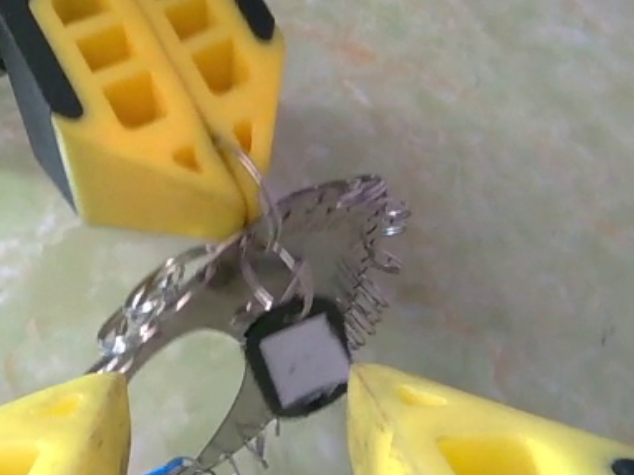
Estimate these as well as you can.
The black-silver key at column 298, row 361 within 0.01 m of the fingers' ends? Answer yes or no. No
